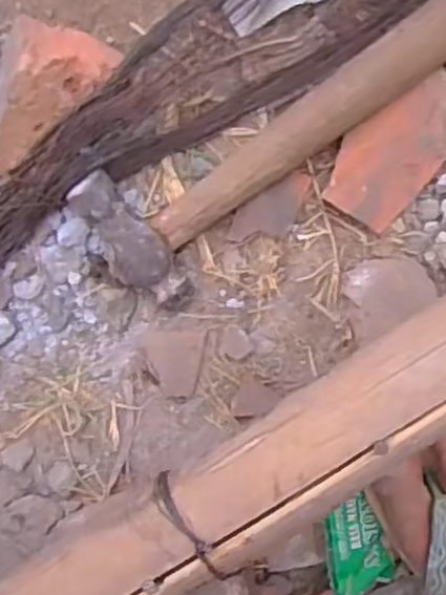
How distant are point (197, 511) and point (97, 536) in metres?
0.055

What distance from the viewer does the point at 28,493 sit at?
51.8 cm

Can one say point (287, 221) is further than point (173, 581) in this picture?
Yes

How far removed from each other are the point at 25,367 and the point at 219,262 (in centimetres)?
15.6

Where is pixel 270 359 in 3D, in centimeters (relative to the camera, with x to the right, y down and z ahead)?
(3.3, 4.3, 50.3)

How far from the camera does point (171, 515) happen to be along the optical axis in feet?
1.144

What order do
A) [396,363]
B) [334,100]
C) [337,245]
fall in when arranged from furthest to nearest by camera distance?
1. [337,245]
2. [334,100]
3. [396,363]

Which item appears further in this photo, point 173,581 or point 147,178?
point 147,178

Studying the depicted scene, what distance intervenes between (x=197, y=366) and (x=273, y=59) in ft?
0.670

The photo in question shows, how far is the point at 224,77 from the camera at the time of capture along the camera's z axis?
0.493m

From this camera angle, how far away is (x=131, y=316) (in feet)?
1.665

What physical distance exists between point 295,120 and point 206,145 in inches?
2.72

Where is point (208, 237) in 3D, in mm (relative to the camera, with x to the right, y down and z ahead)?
(-9, -39, 501)

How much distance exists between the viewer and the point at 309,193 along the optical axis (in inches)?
19.54

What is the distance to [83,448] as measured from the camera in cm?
51.5

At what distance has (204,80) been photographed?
495 millimetres

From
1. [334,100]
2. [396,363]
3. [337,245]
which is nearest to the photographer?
[396,363]

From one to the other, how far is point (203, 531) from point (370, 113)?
273mm

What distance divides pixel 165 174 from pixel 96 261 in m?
0.074

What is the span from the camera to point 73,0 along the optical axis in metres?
0.507

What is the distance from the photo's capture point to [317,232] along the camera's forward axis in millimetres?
501

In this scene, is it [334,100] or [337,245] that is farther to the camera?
[337,245]

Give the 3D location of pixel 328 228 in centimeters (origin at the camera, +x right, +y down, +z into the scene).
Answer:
(7.1, -4.5, 49.7)
